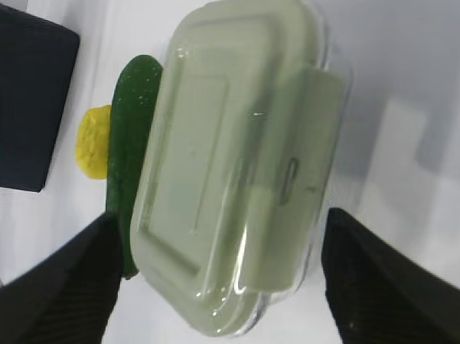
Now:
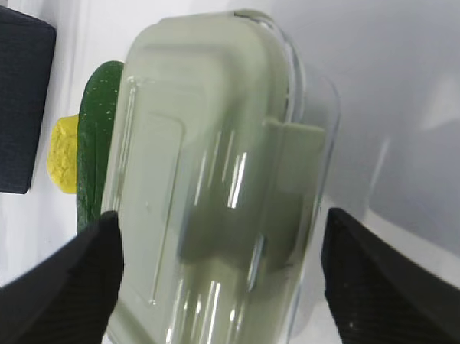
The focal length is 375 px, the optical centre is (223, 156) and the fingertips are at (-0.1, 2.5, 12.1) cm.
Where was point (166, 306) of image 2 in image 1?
[209, 230]
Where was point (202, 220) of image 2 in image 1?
[243, 151]
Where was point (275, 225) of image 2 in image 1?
[305, 151]
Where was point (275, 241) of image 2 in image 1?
[304, 164]
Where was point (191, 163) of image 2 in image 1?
[233, 108]
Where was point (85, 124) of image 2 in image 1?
[119, 107]
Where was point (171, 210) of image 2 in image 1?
[215, 150]
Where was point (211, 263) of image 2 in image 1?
[249, 188]
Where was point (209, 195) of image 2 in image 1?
[250, 131]
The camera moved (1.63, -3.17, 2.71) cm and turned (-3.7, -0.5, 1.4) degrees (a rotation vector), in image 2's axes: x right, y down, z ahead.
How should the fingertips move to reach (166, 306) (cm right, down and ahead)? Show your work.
Match in image 1: (209, 230)
Lens distortion: small
Corrected for the turn = (209, 230) rotated by (3.7, 0.5, -1.4) degrees = (214, 205)
Parallax in y = 205 - 306 = -101 px
Pixels from centre = 205 - 156 = 49 px
Depth = (focal length * move down - pixels from centre * move ahead) / parallax = (375 * (-3.17) - 49 * 2.71) / (-101) = (-1188.75 - 132.79) / (-101) = -1321.54 / (-101) = 13.1 cm
Right of the camera = (x - centre x) * depth / focal length = (166 - 223) * 13.1 / 375 = -2.0 cm
Down from the camera = (y - centre y) * depth / focal length = (306 - 156) * 13.1 / 375 = 5.2 cm
From the fingertips = (right, down, depth) - fingertips = (-2.0, 5.2, 13.1) - (-0.1, 2.5, 12.1) = (-1.9, 2.7, 1.0) cm
Would the fingertips close on that exact spot? no
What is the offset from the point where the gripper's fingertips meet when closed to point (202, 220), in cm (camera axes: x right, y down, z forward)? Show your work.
Match in image 1: (243, 151)
Lens distortion: small
Corrected for the turn = (243, 151) rotated by (3.7, 0.5, -1.4) degrees = (246, 126)
Parallax in y = 126 - 220 = -94 px
Pixels from centre = 126 - 156 = -30 px
Depth = (focal length * move down - pixels from centre * move ahead) / parallax = (375 * (-3.17) - (-30) * 2.71) / (-94) = (-1188.75 - (-81.3)) / (-94) = -1107.45 / (-94) = 11.8 cm
Right of the camera = (x - centre x) * depth / focal length = (202 - 223) * 11.8 / 375 = -0.7 cm
Down from the camera = (y - centre y) * depth / focal length = (220 - 156) * 11.8 / 375 = 2.0 cm
From the fingertips = (right, down, depth) - fingertips = (-0.7, 2.0, 11.8) - (-0.1, 2.5, 12.1) = (-0.6, -0.5, -0.3) cm
Would the fingertips close on that exact spot? yes
